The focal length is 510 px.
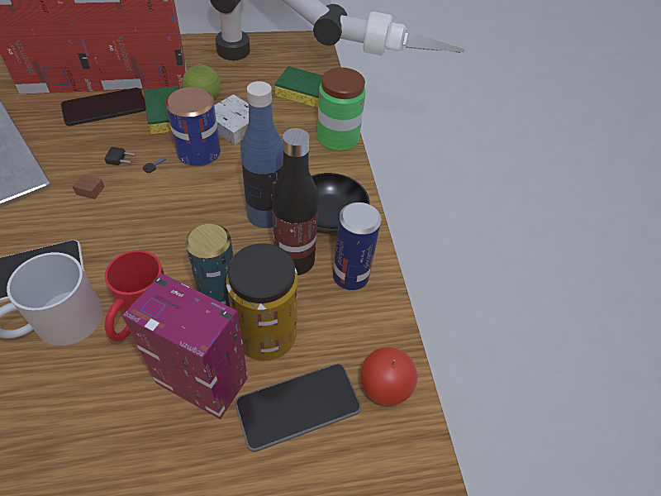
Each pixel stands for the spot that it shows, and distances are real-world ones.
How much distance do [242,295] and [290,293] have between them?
0.176 feet

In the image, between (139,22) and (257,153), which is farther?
(139,22)

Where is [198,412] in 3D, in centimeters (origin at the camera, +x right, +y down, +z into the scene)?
(-15.7, 19.6, 61.3)

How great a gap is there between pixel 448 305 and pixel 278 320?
982 mm

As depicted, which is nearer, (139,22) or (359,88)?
(359,88)

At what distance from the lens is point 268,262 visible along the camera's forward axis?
0.57 metres

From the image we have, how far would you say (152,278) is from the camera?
0.68 m

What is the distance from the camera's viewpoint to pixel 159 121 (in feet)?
2.94

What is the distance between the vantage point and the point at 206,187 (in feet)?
2.76

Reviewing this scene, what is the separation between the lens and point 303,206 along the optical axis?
0.63 metres

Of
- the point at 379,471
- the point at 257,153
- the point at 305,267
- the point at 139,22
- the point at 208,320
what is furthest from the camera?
the point at 139,22

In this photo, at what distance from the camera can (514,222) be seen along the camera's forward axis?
1694 mm

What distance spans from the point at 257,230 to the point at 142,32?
16.97 inches

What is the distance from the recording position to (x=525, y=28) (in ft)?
8.18

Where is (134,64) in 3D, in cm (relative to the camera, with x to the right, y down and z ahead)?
(-36.4, -33.9, 95.1)

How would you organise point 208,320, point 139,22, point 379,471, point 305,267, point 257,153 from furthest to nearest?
1. point 139,22
2. point 305,267
3. point 257,153
4. point 379,471
5. point 208,320

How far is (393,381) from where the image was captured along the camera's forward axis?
0.59 m

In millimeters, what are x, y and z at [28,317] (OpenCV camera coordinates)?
(-355, 81, 603)

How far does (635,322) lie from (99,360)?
144.0 cm

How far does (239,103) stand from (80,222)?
0.35 m

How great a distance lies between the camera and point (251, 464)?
58.1cm

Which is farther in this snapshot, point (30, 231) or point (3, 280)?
point (30, 231)

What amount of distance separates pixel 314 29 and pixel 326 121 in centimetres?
21.3
